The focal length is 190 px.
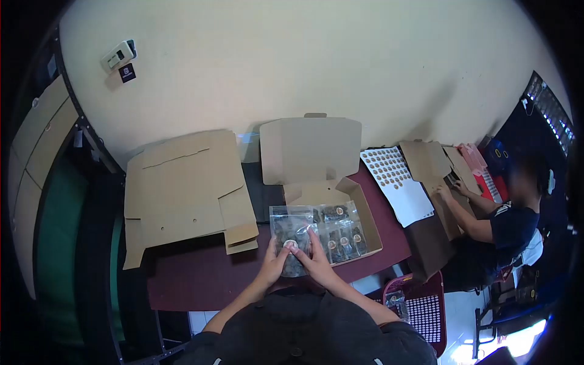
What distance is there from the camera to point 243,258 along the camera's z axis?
2.082 ft

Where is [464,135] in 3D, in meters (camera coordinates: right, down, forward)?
(1.738, -0.509, 1.261)

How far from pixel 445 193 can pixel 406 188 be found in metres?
0.241

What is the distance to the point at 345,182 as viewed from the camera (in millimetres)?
824

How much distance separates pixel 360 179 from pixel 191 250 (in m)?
0.835

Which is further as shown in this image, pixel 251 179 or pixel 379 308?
pixel 251 179

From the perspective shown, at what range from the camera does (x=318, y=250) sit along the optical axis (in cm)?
40.7

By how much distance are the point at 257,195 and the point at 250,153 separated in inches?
7.66

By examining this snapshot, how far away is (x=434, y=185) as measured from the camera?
1012 mm

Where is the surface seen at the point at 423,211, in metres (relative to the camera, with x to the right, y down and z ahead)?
(0.701, 0.142, 0.841)

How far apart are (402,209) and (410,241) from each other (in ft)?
0.552

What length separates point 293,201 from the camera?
789mm

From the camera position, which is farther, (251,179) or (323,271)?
(251,179)

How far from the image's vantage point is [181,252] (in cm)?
56.7

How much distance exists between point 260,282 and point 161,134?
2.177 feet

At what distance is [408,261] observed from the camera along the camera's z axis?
29.51 inches

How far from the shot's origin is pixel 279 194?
2.621ft

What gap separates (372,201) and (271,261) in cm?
61.7

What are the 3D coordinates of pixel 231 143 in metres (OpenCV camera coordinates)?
(-0.235, -0.153, 0.646)

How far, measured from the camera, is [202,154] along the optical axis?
61.2 cm
